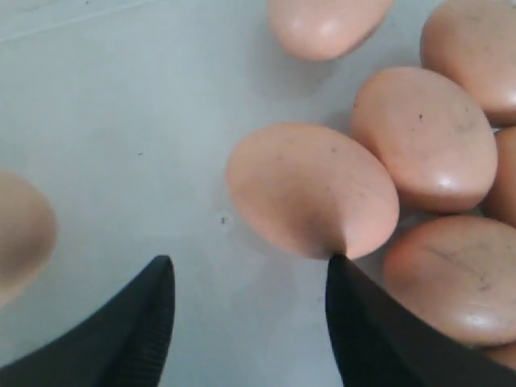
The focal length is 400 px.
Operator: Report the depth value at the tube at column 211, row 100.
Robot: I'd need a view that shows the tube, and this one doesn't.
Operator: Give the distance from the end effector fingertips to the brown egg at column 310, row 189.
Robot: 3.3cm away.
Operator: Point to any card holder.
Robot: I'd need a view that shows the card holder, and this one doesn't.
